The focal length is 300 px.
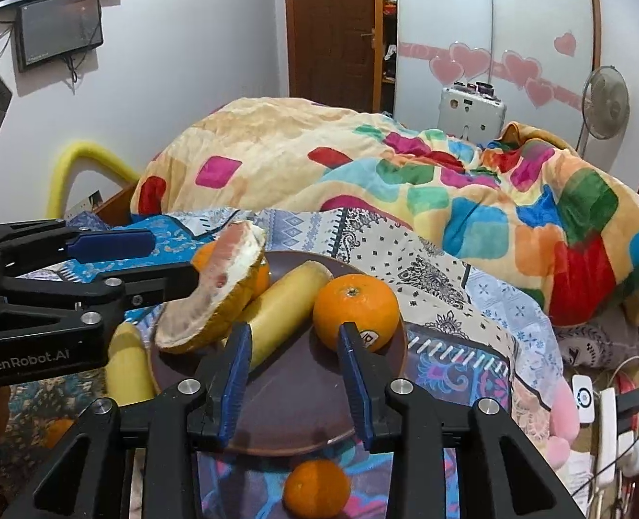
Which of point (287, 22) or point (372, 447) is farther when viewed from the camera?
point (287, 22)

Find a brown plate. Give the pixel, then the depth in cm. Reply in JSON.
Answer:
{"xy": [300, 416], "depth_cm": 17.1}

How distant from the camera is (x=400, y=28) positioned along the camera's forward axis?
55.44 inches

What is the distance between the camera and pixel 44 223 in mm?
125

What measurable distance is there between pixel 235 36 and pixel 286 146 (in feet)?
5.894

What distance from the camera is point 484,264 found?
1.338ft

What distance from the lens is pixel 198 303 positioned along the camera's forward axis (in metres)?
0.179

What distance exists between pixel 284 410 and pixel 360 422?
0.120 meters

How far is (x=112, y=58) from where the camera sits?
34.72 inches

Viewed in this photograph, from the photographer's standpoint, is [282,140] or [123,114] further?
[123,114]

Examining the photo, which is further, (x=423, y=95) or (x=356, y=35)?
(x=356, y=35)

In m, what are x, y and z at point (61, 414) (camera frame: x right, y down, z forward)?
(-0.203, 0.127, 0.144)

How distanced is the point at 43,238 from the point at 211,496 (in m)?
0.178

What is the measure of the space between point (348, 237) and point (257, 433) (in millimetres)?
277

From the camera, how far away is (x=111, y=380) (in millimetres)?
156

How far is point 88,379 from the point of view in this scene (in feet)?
0.583

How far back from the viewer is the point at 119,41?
2.848ft

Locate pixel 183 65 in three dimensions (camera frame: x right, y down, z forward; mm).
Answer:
(-769, -1151, 1334)
